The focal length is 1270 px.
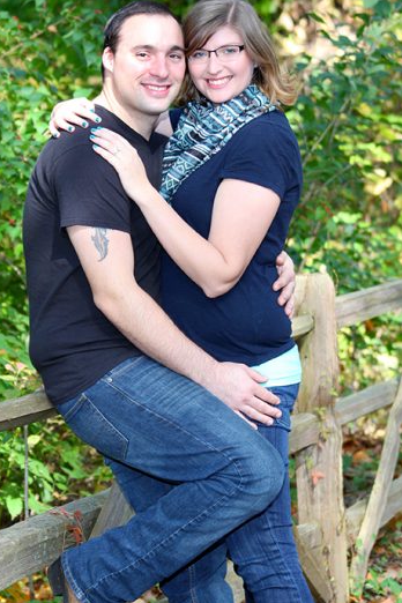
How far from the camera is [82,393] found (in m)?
3.47

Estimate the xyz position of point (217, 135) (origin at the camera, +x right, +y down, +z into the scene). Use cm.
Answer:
(5, -47, 366)

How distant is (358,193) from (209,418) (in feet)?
14.3

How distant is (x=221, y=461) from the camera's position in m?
3.41

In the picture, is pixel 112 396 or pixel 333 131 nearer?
pixel 112 396

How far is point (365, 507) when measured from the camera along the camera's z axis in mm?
5679

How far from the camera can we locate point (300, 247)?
6854mm

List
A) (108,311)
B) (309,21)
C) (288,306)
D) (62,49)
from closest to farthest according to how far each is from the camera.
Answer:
(108,311)
(288,306)
(62,49)
(309,21)

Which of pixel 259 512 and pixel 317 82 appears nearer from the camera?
pixel 259 512

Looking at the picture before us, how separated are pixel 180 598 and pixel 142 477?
0.42 metres

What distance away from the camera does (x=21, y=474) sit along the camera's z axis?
517cm

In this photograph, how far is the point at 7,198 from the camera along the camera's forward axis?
223 inches

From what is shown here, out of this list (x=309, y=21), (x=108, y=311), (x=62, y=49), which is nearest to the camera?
(x=108, y=311)

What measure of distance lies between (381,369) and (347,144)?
153 cm

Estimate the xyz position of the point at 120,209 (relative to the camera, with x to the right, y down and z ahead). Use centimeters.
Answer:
(-21, -24, 335)

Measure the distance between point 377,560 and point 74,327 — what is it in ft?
10.1

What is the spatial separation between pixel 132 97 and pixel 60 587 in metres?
1.40

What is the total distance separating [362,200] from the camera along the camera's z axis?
859cm

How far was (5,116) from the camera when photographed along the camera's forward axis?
5.67 meters

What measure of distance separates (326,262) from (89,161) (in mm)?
3612

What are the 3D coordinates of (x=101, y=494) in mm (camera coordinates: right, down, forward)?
(-309, 597, 3911)

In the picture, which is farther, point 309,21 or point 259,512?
point 309,21

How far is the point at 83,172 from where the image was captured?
335cm
